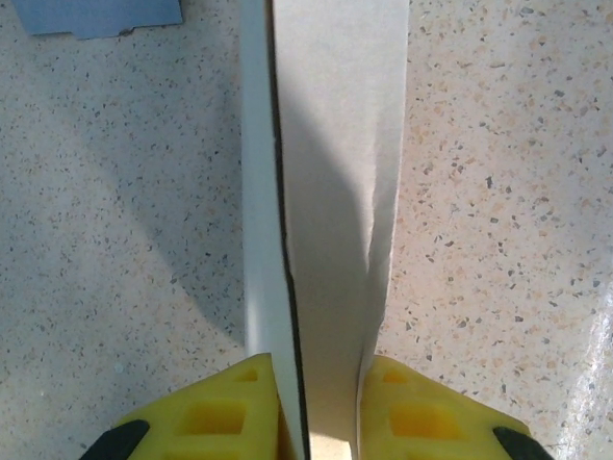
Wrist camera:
- How long would a straight line from the surface at (37, 443) to the surface at (379, 70) be in mm?
- 350 millimeters
- Now find how far the surface at (133, 280) is from the surface at (459, 84). Use mm.
- 220 millimeters
- How far would I have to move to get from the surface at (540, 282) to the surface at (246, 251) in a straight line in mm?
- 149 millimeters
